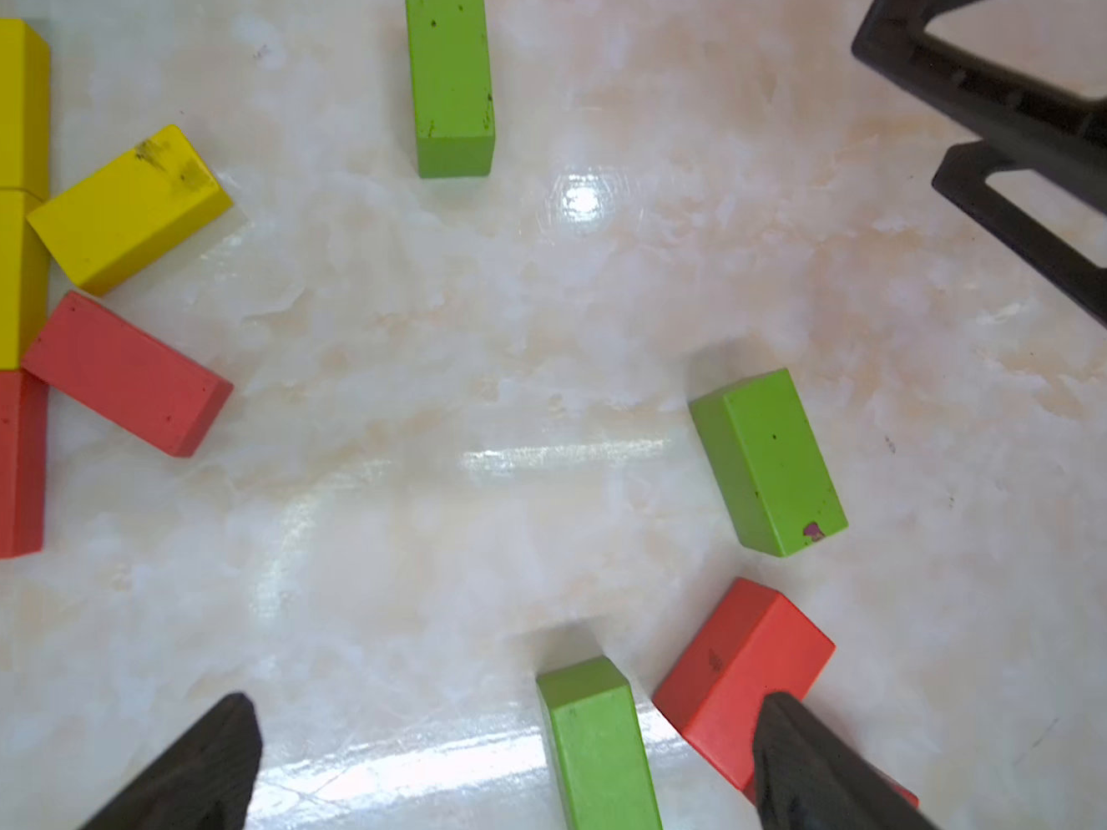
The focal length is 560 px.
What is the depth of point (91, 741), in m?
0.198
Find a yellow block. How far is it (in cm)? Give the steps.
Position in the image: (151, 197)
Endpoints: (56, 260), (204, 163)
Apparent span = √((204 - 56)² + (260 - 163)²) = 177 px
Physical span ≈ 6.0 cm
Depth = focal length · physical span / apparent span = 560 · 6.0 / 177 = 19.0 cm
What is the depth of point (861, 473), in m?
0.242
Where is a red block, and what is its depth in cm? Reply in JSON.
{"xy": [96, 357], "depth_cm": 19.6}
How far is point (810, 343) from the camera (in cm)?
24.5
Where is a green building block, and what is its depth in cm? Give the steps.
Position in the image: (447, 23)
Endpoints: (412, 78), (489, 72)
Apparent span = √((489 - 412)² + (78 - 72)²) = 77 px
Physical span ≈ 2.8 cm
Depth = focal length · physical span / apparent span = 560 · 2.8 / 77 = 20.4 cm
